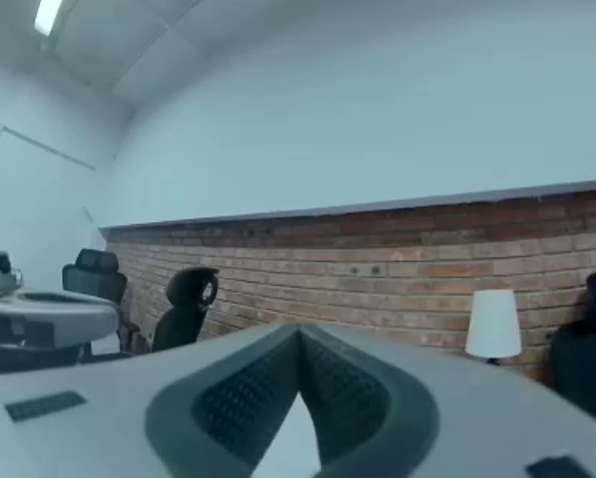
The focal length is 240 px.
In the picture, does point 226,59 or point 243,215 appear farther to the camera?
point 226,59

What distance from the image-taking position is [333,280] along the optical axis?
99.2 centimetres

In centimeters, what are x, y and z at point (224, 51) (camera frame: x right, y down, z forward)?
(-68.0, -168.4, 174.8)

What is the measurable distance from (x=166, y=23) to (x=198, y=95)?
2.950ft

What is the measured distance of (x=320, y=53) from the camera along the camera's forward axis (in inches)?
43.52

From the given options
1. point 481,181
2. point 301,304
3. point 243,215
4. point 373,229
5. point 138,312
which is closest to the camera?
point 481,181

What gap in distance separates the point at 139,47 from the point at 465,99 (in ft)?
10.006

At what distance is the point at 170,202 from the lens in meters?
1.569

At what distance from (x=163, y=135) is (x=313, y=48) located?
159.5cm

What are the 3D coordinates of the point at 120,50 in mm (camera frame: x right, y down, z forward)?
(-2034, -2056, 1842)

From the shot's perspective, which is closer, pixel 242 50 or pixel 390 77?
pixel 390 77

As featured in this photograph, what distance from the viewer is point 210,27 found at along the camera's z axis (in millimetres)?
1661

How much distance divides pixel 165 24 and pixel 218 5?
1.941 feet

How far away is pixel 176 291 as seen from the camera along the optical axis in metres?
0.836

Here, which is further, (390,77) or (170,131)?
(170,131)

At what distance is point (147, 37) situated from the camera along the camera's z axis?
1.724m

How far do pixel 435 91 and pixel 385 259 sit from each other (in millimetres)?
683

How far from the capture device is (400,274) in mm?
860

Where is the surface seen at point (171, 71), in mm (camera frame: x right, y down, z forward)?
(-1481, -1899, 2183)

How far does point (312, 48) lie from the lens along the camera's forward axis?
1146mm

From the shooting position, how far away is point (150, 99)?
2557 mm

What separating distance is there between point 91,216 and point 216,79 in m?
2.475

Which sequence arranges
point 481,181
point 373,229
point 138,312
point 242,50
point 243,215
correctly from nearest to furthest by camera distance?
1. point 481,181
2. point 373,229
3. point 243,215
4. point 242,50
5. point 138,312
